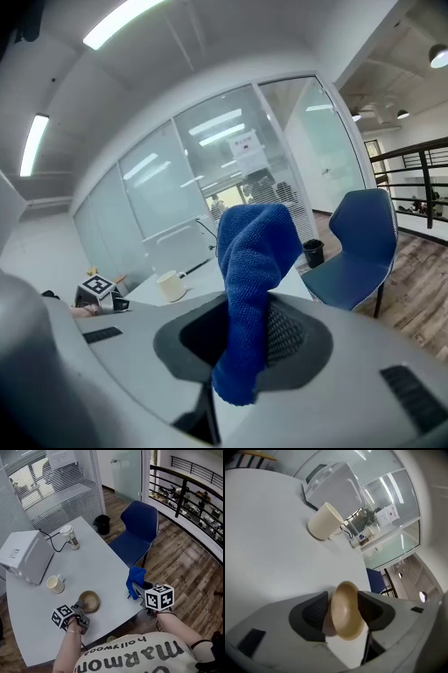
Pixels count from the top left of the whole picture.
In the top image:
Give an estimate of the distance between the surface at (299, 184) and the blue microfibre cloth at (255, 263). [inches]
The distance is about 59.2 inches.
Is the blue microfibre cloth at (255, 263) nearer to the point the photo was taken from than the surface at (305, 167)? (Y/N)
Y
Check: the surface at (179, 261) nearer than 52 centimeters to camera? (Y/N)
N
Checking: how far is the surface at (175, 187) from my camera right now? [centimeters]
Looks like 157.8 centimeters.
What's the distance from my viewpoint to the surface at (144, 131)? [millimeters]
Approximately 1552 millimeters.
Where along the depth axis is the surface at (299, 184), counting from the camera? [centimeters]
The depth is 126.5 centimeters.
